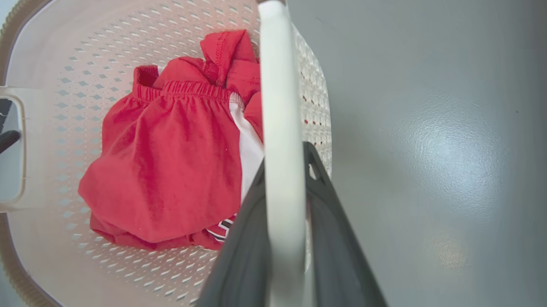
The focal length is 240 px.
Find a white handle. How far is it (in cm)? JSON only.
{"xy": [278, 60], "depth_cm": 7.3}
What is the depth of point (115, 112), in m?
0.235
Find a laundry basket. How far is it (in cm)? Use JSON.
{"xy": [119, 12], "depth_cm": 16.7}
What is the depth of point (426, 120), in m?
0.182
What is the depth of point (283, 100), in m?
0.071
